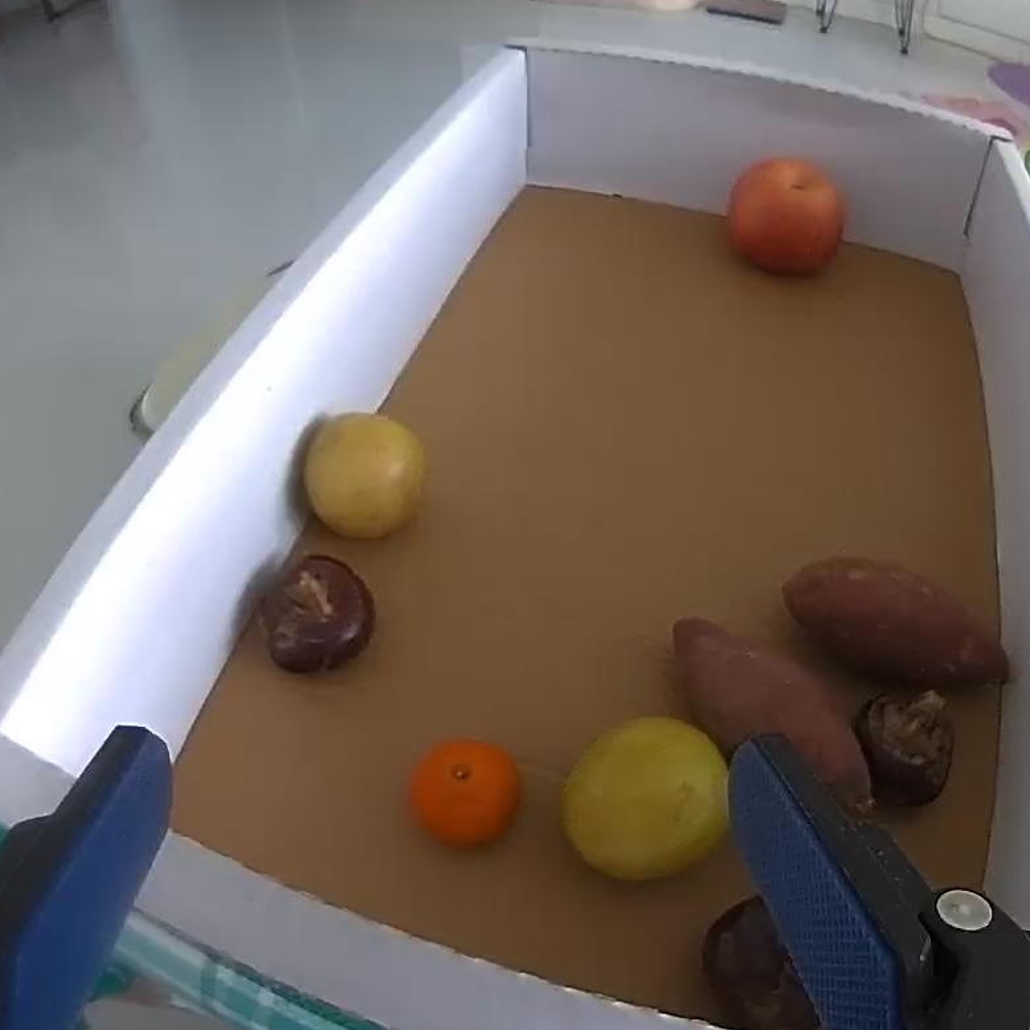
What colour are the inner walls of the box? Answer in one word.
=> White
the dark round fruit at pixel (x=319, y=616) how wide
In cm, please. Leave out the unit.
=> 4.0
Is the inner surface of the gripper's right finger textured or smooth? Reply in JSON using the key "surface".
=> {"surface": "textured"}
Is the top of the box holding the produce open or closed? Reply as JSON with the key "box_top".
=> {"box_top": "open"}
